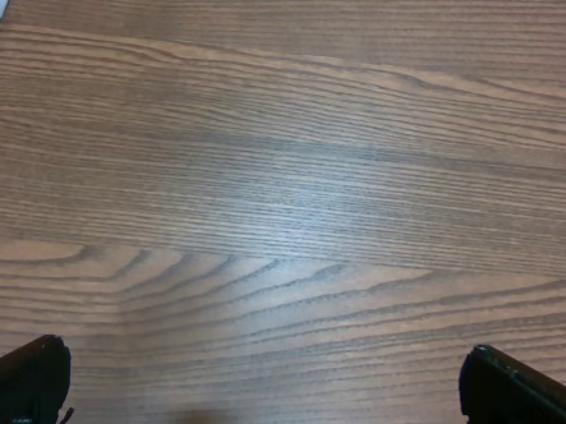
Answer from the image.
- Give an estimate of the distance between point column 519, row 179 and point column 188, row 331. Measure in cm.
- A string stretched from point column 519, row 179 to point column 188, row 331 would measure 28.3 cm.
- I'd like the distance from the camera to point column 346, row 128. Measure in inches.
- Measured from the camera, point column 346, row 128 is 12.8 in away.
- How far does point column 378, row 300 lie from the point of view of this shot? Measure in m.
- The camera is separated from point column 378, row 300 by 0.305 m.
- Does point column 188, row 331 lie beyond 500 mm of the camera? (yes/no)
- No
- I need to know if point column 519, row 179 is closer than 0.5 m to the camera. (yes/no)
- Yes
